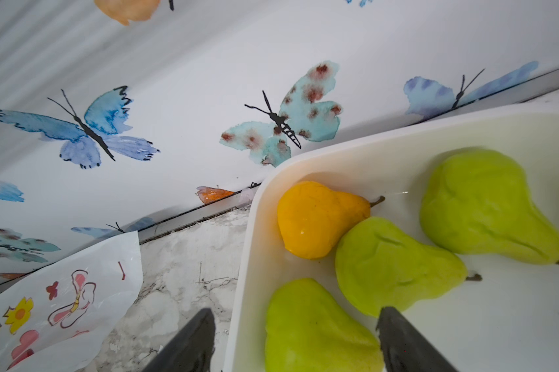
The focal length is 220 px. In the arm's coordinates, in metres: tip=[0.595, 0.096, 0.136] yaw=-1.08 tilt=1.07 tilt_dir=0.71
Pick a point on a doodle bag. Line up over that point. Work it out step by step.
Doodle bag: at (58, 308)
Going straight down, the gripper lands at: (326, 330)
Gap right in the picture ≈ -0.354 m
Gap up in the picture ≈ 0.028 m
Picture right, in the arm's axes = (cos(yaw), sin(yaw)) = (cos(-1.08), sin(-1.08)) = (0.471, -0.882)
Picture up, in the arm's axes = (-sin(yaw), cos(yaw)) = (0.882, 0.471)
Move = gap right × picture right + gap up × picture up = -0.354 × (0.471, -0.882) + 0.028 × (0.882, 0.471) = (-0.142, 0.325) m
Goal = tip + move = (0.595, 0.096) + (-0.142, 0.325) = (0.453, 0.421) m
Length of the move = √((-0.142)² + 0.325²) = 0.355 m
Lined up before the move (within 0.02 m)? 0.355 ≥ 0.02, so no
